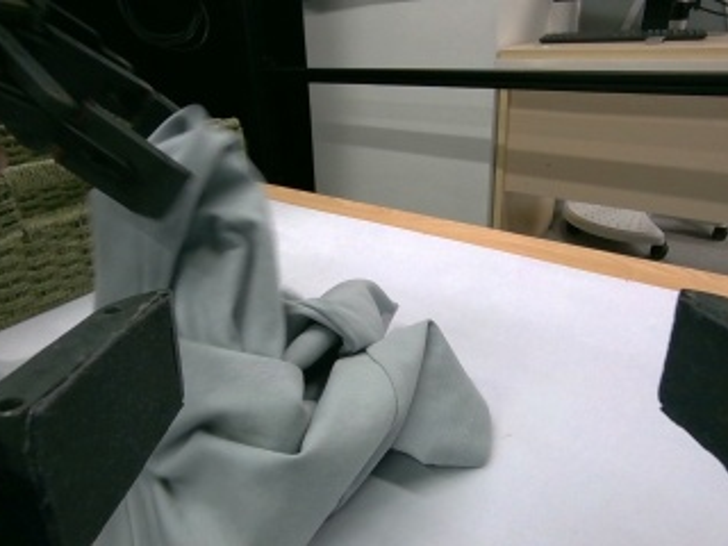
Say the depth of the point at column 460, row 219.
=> roughly 1723 millimeters
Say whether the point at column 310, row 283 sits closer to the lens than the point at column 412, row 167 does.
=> yes
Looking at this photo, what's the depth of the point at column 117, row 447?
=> roughly 72 millimeters
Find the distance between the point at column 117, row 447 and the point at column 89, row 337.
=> roughly 16 millimeters
